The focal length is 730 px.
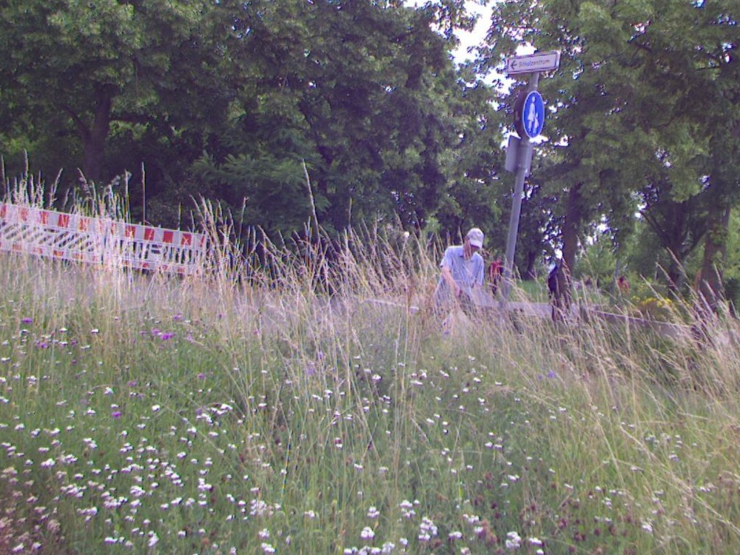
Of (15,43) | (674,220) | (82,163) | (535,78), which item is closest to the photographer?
(535,78)

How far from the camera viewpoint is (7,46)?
16.3m

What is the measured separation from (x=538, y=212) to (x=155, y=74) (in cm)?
3330

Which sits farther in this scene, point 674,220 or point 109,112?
point 674,220

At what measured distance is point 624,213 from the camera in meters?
17.2

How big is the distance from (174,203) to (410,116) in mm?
6131

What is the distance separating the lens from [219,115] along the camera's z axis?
17622mm

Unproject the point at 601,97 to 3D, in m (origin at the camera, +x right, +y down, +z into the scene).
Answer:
(3.78, -2.81, 11.55)

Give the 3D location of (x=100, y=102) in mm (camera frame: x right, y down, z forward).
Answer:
(-6781, -4248, 18671)

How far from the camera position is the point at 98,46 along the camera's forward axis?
14.9 m

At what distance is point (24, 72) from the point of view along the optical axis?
61.2 ft

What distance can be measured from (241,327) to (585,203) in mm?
11670

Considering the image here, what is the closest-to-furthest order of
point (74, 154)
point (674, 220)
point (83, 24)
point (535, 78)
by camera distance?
point (535, 78)
point (83, 24)
point (74, 154)
point (674, 220)

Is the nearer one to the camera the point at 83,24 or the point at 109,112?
the point at 83,24

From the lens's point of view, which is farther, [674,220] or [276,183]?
[674,220]

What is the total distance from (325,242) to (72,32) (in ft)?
22.3

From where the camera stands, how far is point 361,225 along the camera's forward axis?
21126mm

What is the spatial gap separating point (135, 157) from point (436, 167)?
8279 millimetres

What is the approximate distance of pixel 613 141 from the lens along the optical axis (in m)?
10.1

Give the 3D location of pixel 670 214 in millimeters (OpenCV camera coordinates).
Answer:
(11385, -2265, 27006)

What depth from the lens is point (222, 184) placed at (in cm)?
1985

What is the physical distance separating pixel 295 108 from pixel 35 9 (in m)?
5.79

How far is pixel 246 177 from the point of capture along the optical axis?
1796 centimetres
